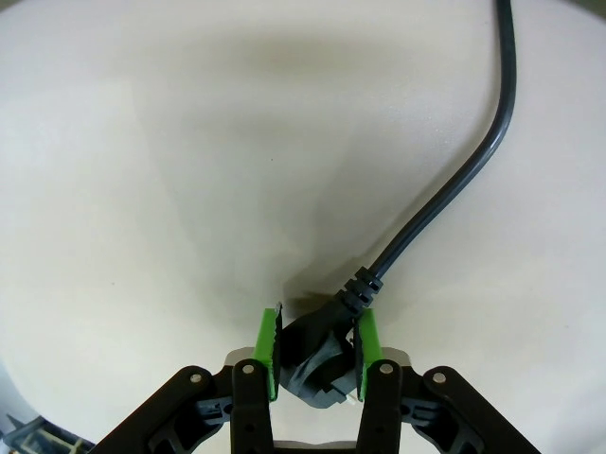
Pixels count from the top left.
The distance from the camera to the point at (350,51) is 11.9 centimeters.
The photo places the black round plug @ (314,361) at a depth of 13.3 centimeters.
The nearer to the camera, of the point at (277,37) and the point at (140,390), is the point at (277,37).
Between the point at (414,399) and the point at (505,98), the object deeper in the scene is the point at (505,98).
The point at (468,414) is at a depth of 7.8 centimeters.
The straight-line distance between the black round plug @ (314,361) and the point at (414,399) is 5.0 centimeters.
